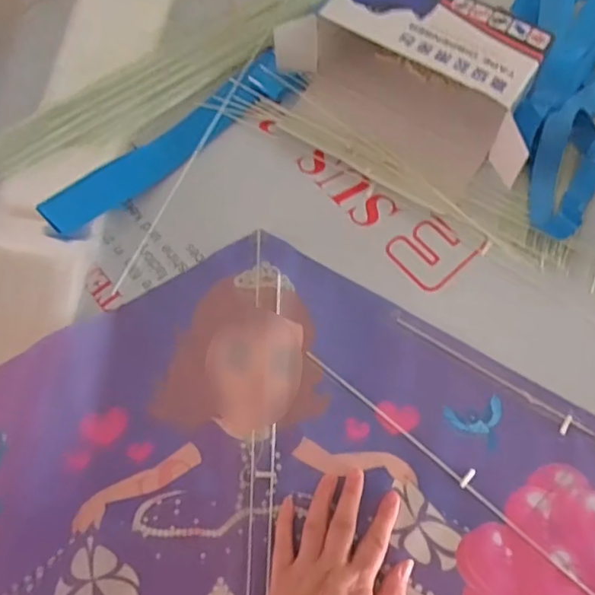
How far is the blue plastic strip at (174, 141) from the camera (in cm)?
59.3
